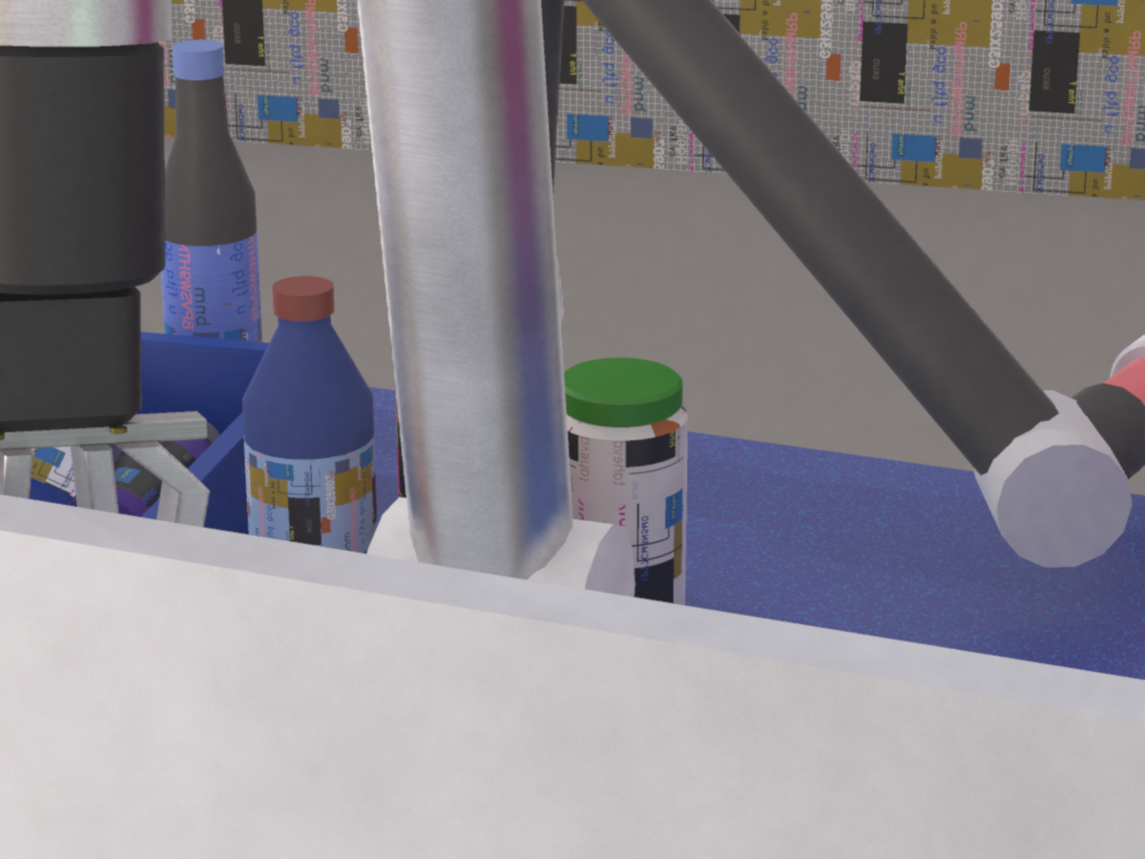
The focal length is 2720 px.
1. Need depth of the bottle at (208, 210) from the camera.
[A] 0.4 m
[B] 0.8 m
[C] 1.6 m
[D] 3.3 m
[C] 1.6 m
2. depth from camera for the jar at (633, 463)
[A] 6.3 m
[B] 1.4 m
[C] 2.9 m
[B] 1.4 m
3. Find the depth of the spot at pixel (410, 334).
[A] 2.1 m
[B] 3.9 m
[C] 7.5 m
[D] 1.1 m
[D] 1.1 m
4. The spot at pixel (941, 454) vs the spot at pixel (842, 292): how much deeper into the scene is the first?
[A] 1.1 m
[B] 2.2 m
[B] 2.2 m
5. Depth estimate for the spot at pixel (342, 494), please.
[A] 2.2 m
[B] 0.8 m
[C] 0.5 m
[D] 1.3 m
[D] 1.3 m
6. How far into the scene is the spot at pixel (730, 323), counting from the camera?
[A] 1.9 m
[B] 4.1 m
[B] 4.1 m
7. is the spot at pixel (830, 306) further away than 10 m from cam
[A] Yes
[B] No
[B] No
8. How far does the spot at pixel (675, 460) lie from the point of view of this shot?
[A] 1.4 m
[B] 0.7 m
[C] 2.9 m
[A] 1.4 m
